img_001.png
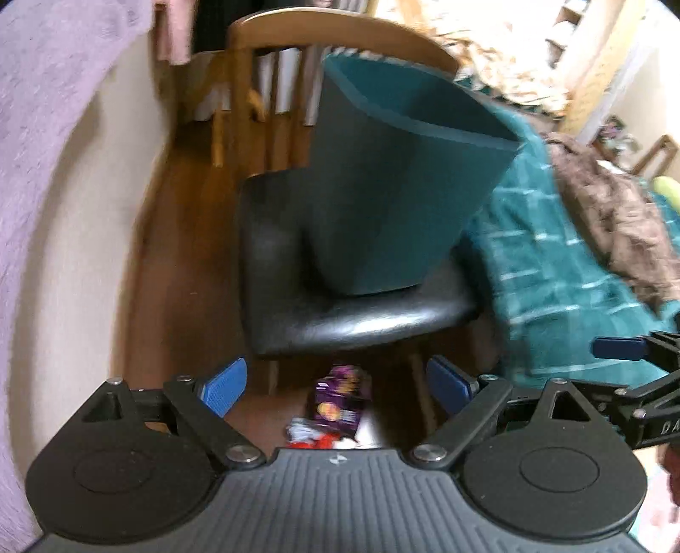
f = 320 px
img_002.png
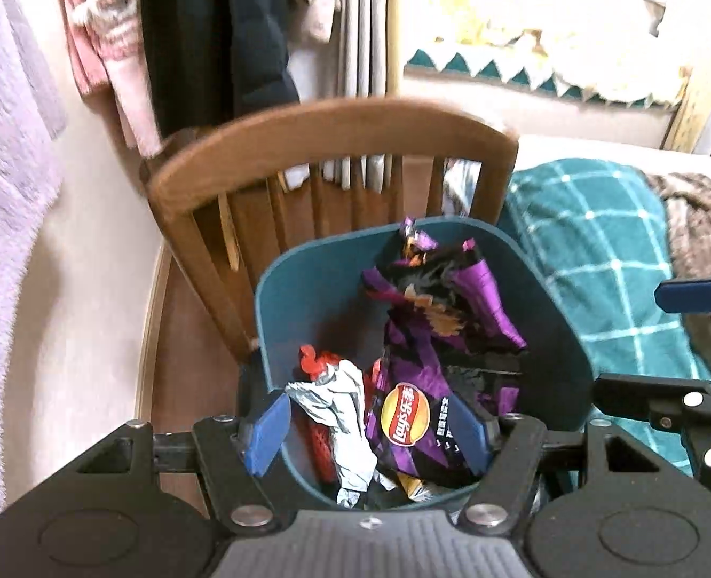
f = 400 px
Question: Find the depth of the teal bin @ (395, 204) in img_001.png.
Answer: 0.305 m

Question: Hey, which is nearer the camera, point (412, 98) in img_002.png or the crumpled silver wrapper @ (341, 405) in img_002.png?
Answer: the crumpled silver wrapper @ (341, 405) in img_002.png

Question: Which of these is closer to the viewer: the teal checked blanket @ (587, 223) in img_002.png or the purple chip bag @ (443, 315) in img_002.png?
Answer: the purple chip bag

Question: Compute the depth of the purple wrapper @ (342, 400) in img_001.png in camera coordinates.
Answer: 0.777 m

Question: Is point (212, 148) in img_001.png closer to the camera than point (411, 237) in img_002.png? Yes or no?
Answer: no

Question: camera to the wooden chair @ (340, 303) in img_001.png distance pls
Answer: 0.462 m

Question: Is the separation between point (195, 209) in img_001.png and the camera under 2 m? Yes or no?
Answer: yes

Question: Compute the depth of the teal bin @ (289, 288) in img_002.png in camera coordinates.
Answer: 0.329 m

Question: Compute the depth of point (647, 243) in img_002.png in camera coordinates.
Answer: 0.481 m

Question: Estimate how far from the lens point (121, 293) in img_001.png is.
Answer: 0.763 m

